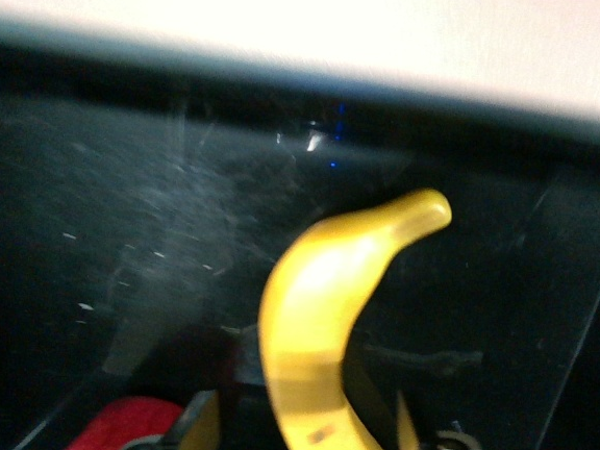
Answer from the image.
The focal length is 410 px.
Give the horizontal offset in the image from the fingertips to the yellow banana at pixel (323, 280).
Roughly 0.6 cm right.
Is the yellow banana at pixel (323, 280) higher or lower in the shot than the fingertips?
The yellow banana at pixel (323, 280) is higher in the shot.
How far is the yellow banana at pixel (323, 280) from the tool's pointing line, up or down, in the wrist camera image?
A correction of 5.2 cm up.
